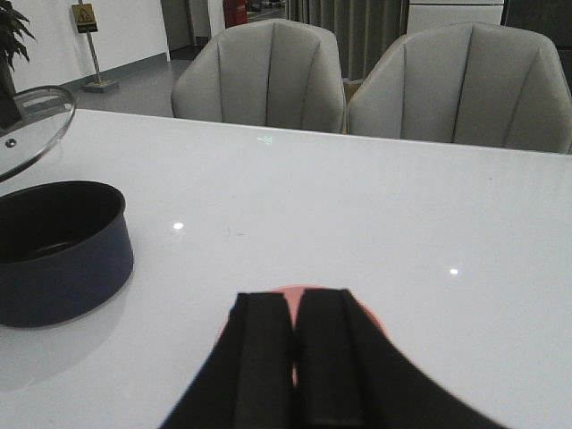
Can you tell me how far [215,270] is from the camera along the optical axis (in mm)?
510

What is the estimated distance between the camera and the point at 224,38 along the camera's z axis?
3.898 ft

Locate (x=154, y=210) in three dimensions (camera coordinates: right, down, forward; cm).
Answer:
(-19.8, 0.8, 64.0)

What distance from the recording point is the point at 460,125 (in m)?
1.050

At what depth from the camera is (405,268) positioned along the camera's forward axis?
498 mm

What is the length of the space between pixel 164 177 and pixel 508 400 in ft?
1.923

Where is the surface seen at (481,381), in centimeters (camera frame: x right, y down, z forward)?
(15.8, 14.5, 36.4)

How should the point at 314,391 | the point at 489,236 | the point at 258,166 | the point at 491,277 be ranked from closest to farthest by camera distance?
the point at 314,391 < the point at 491,277 < the point at 489,236 < the point at 258,166

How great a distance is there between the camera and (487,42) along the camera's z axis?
99.1cm

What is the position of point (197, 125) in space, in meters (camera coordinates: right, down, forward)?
(-0.203, -0.175, 0.963)

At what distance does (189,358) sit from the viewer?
39.8 centimetres

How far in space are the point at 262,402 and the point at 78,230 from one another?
0.552 meters

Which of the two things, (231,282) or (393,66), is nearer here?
(231,282)

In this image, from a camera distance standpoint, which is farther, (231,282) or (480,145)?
(480,145)

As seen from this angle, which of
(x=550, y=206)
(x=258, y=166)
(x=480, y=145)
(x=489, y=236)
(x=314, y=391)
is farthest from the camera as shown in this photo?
(x=480, y=145)

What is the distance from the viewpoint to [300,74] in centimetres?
113.8

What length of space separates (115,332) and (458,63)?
3.081 feet

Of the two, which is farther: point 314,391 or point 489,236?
point 489,236

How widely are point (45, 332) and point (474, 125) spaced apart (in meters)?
0.949

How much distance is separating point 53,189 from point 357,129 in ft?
2.292

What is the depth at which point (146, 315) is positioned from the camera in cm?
45.0

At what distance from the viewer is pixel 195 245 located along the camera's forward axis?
1.823ft

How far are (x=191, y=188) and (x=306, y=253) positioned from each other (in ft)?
0.850
